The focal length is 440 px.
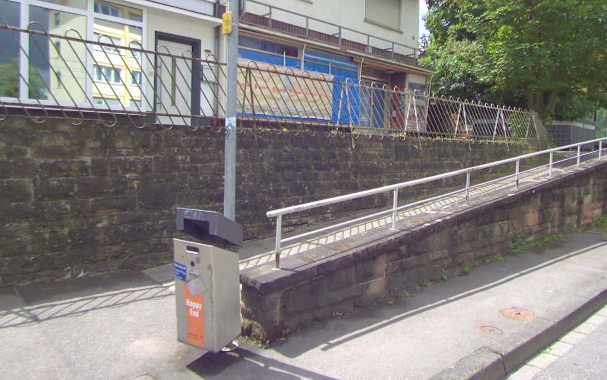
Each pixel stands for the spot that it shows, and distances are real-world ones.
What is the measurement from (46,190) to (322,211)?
390 cm

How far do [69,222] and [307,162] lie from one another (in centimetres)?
351

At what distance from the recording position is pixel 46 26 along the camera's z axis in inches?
175

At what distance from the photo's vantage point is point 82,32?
4.68 meters

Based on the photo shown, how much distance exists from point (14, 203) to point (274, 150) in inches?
130

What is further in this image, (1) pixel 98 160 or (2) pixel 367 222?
(2) pixel 367 222

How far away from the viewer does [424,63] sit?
18001 mm

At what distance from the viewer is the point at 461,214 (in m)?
5.10

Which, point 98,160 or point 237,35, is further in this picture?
point 98,160

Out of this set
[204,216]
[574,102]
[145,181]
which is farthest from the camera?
[574,102]

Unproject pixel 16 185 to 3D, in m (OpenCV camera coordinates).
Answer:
(-2.80, -0.04, 4.24)

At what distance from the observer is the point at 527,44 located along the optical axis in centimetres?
1344

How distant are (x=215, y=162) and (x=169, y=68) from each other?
8410 millimetres

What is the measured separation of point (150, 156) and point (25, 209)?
1398 millimetres

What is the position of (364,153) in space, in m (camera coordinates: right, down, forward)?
(1.07, -0.62, 7.79)

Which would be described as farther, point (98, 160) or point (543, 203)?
point (543, 203)

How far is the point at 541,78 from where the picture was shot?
41.2 ft

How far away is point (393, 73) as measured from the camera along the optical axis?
1798cm

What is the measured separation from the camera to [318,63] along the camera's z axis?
14.2m

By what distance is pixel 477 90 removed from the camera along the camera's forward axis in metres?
20.8

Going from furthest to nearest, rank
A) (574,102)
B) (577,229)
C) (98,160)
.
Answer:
(574,102) > (577,229) > (98,160)

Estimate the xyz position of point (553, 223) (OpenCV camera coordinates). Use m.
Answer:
(4.01, 0.51, 7.32)

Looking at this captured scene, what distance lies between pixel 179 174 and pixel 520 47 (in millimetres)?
10603
